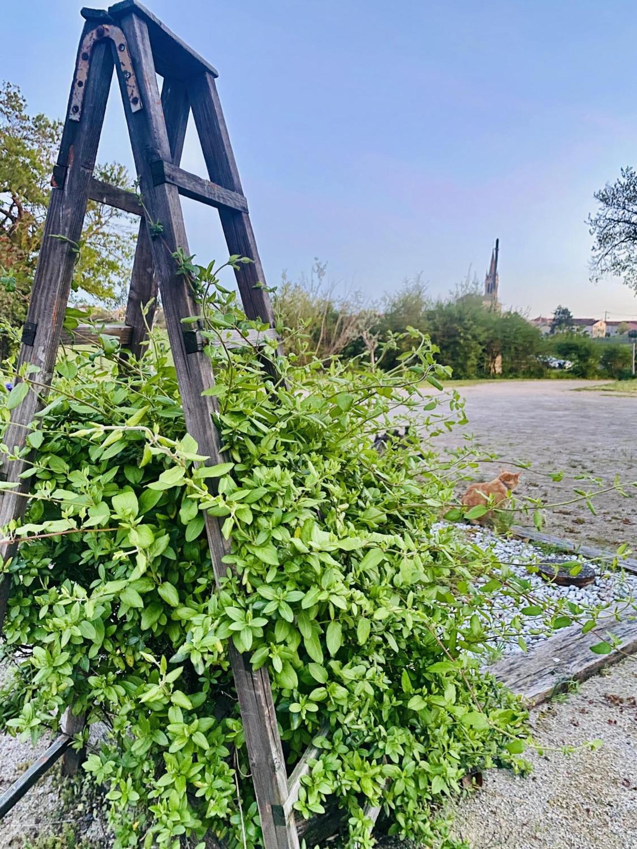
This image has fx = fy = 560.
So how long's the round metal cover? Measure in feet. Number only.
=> 1.2
